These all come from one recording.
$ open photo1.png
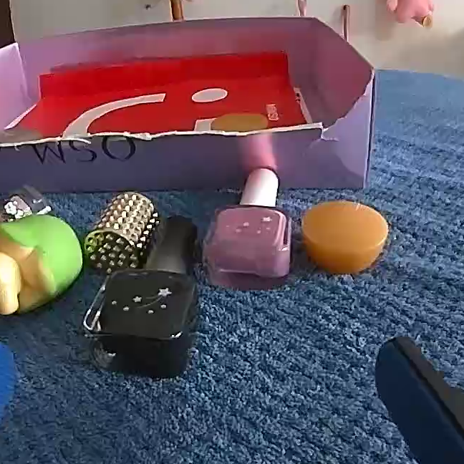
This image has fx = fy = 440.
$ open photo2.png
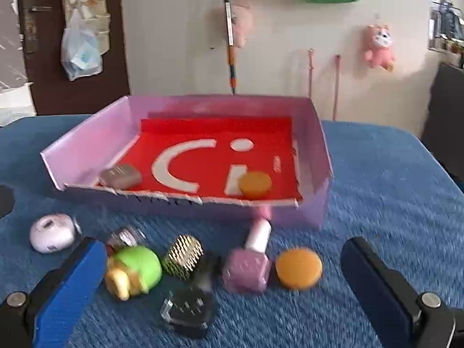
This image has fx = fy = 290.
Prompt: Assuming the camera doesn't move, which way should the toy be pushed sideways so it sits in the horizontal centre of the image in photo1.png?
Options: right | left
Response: right

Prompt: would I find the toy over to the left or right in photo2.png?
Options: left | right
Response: left

